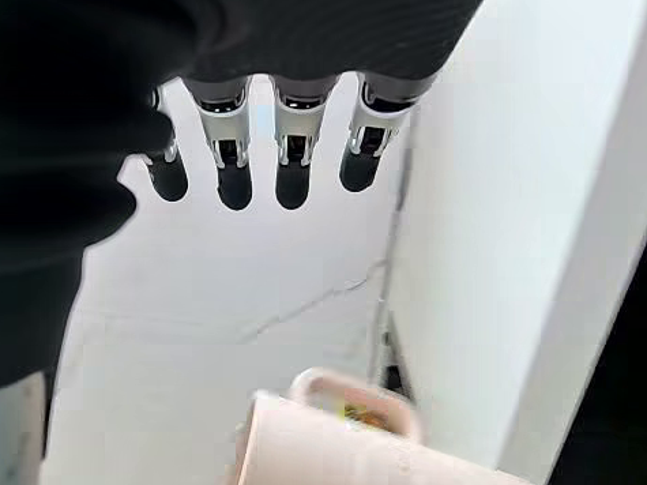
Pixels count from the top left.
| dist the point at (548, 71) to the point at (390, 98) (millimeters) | 254 |
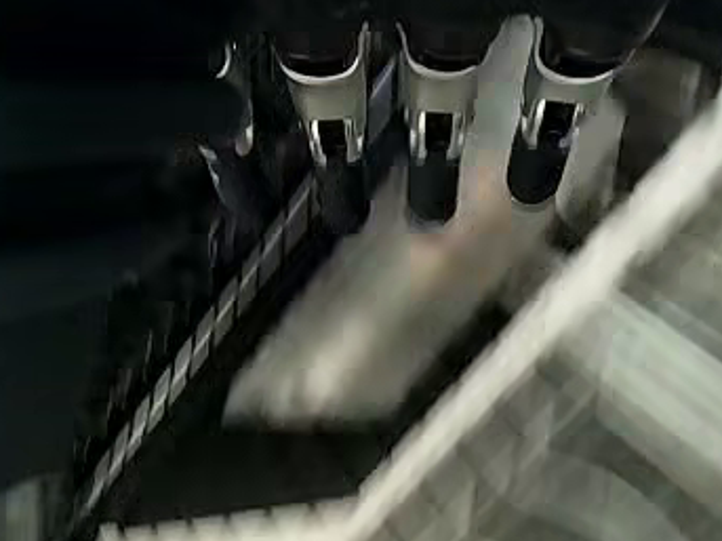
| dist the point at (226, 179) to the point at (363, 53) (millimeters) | 137 |
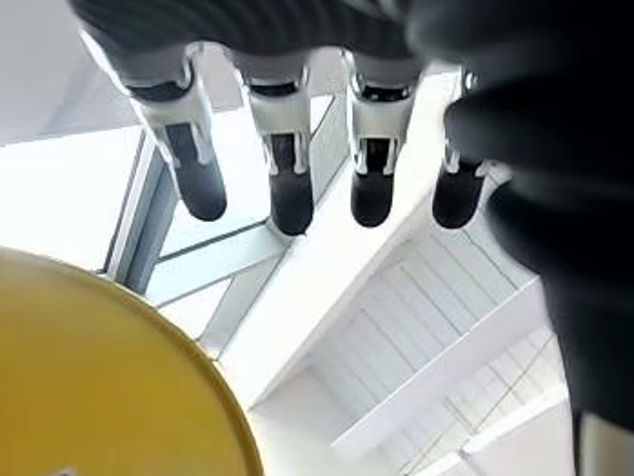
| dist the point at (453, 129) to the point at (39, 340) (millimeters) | 171 |
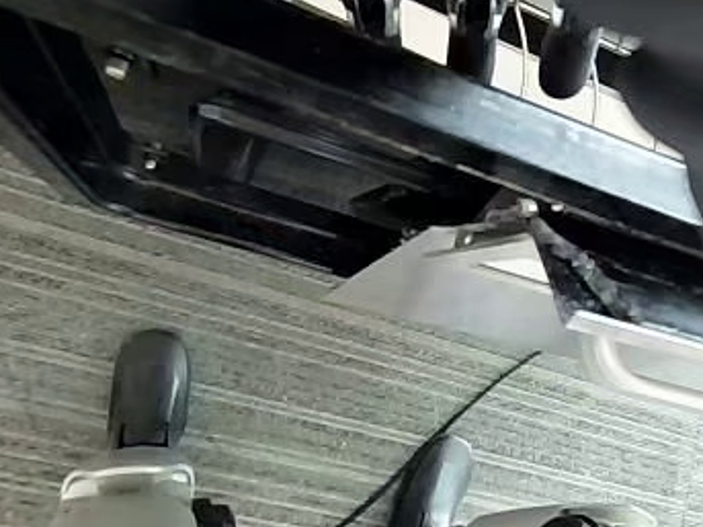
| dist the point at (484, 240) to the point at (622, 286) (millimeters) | 42 |
